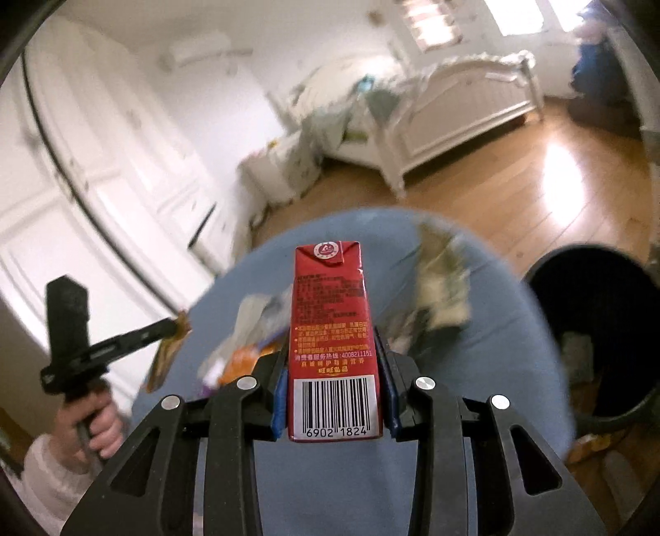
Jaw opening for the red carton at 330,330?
3.3 centimetres
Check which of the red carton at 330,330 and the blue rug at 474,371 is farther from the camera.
the blue rug
